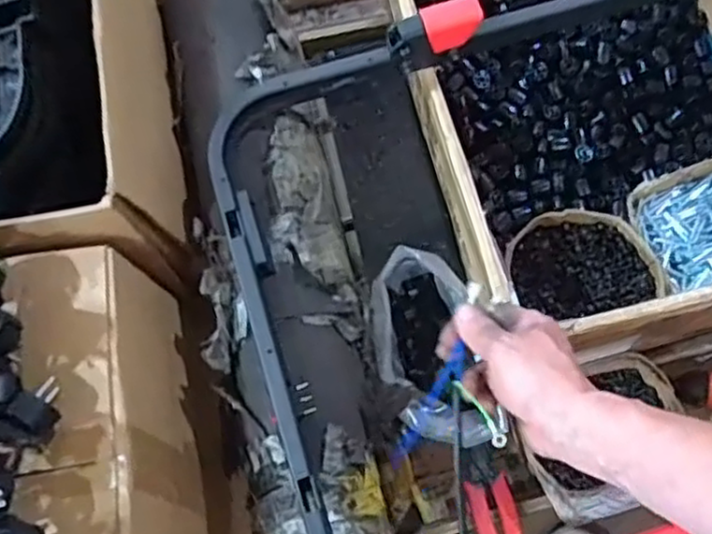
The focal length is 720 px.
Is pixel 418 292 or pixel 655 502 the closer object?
pixel 655 502

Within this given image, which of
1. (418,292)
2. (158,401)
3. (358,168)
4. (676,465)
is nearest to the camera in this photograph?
(676,465)

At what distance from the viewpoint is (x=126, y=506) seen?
54.5 centimetres

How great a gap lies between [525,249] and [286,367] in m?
0.297

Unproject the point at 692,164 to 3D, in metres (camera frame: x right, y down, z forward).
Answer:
(0.378, -0.115, 0.765)

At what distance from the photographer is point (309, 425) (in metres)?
0.593

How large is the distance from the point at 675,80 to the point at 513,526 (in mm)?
528

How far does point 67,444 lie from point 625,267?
21.28 inches

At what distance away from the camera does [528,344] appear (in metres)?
0.509

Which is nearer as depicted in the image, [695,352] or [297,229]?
[297,229]

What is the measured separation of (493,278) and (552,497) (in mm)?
238

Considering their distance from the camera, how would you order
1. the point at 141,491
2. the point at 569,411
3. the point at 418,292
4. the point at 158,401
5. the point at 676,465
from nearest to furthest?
the point at 676,465 → the point at 569,411 → the point at 141,491 → the point at 158,401 → the point at 418,292

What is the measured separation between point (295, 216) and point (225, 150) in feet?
0.269

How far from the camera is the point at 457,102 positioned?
82.3cm

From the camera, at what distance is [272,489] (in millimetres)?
594

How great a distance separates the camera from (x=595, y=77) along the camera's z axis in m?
0.814

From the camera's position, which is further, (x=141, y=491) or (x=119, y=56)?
(x=119, y=56)

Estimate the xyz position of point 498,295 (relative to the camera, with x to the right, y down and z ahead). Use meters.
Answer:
(0.129, 0.026, 0.626)

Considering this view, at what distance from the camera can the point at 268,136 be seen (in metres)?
0.686

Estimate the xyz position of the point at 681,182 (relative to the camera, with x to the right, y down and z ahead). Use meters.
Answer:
(0.368, -0.094, 0.770)

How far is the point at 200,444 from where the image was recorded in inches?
27.84

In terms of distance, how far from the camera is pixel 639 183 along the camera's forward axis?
29.86 inches

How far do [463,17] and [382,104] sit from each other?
0.276 meters
